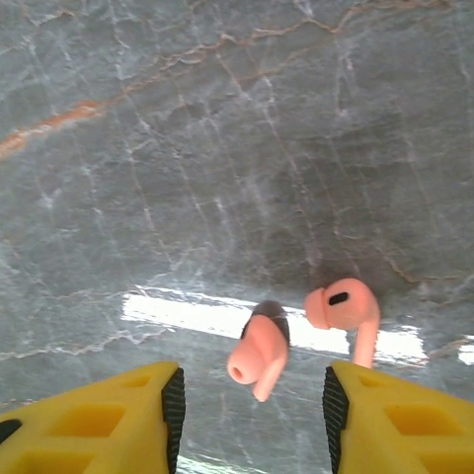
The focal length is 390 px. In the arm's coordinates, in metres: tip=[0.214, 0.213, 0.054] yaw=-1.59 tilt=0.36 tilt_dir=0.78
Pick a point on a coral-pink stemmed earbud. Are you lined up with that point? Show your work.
Coral-pink stemmed earbud: pixel (259, 357)
Going straight down, the gripper lands at: (285, 313)
Error right in the picture ≈ -0.006 m
Error up in the picture ≈ -0.010 m
Picture right, in the arm's axes = (cos(yaw), sin(yaw)) = (cos(-1.59), sin(-1.59)) = (-0.019, -1.000)
Picture up, in the arm's axes = (-sin(yaw), cos(yaw)) = (1.000, -0.019)
Move = error right · picture right + error up · picture up = -0.006 · (-0.019, -1.000) + (-0.010) · (1.000, -0.019) = (-0.010, 0.006) m
Target = tip + move = (0.214, 0.213) + (-0.010, 0.006) = (0.204, 0.219) m
Distance to move = √((-0.010)² + 0.006²) = 0.012 m
Lined up (within 0.02 m)? 0.012 < 0.02, so yes
